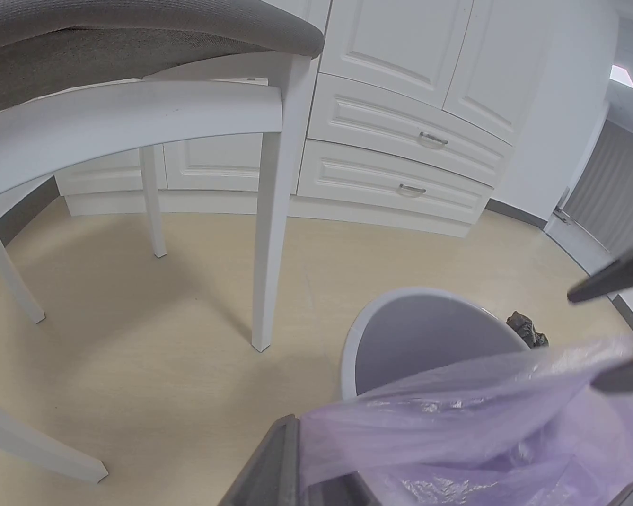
Comparing point (485, 236) with point (395, 112), the nearer to the camera is point (395, 112).
The estimated distance from point (375, 158) to point (485, 236) is 84.8 cm.
Of point (375, 158) and point (321, 75), the camera is farther from point (375, 158).
The distance from the camera to point (306, 323) comes out to 47.6 cm.
Looking through the camera, point (367, 247) is about 78.1 cm away.
The depth of point (219, 400) is 31.0 cm.
The distance from point (219, 400) to point (321, 75) is 75.8 cm.
